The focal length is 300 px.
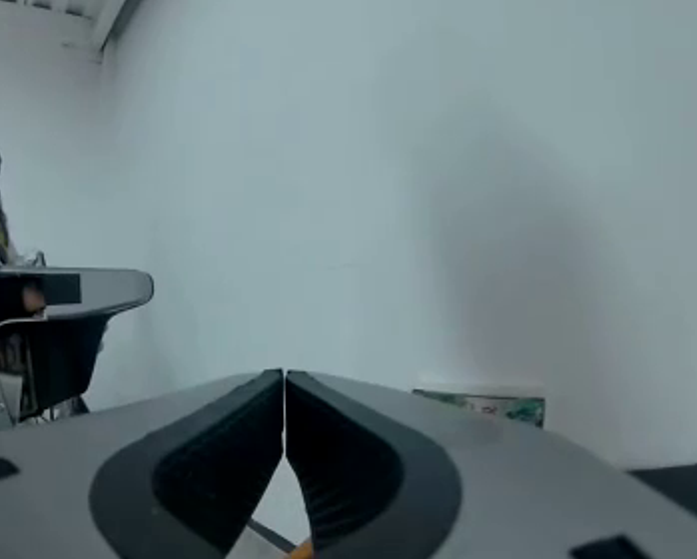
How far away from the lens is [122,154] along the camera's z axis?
1.250 m

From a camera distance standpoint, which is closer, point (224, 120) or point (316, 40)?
point (316, 40)

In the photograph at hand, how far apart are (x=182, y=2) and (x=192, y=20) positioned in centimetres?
21.5

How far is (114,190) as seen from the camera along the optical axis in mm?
1361

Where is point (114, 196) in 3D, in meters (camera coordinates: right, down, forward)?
(-1.340, -0.451, 1.357)

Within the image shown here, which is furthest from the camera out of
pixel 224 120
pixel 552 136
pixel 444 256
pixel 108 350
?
pixel 108 350

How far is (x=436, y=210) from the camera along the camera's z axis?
497 millimetres

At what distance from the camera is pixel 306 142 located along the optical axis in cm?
61.4

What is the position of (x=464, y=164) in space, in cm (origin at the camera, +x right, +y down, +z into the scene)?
(19.1, -17.7, 46.0)

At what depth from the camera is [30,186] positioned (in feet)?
3.577

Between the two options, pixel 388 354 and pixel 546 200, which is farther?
pixel 388 354

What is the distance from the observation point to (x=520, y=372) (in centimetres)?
45.9

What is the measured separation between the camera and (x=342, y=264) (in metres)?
0.611

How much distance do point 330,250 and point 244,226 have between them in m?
0.288

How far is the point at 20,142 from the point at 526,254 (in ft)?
7.767

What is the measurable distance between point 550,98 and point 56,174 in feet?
7.412

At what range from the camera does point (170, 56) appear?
913 millimetres

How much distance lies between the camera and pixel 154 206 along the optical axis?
1.070 m

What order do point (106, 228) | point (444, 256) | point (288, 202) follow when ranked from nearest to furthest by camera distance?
point (444, 256) < point (288, 202) < point (106, 228)

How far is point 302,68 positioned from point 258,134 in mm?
203

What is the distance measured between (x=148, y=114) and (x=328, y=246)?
3.872ft

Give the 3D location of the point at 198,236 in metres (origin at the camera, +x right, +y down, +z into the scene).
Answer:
(-0.487, -0.133, 0.892)

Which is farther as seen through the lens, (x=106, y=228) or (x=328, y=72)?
(x=106, y=228)
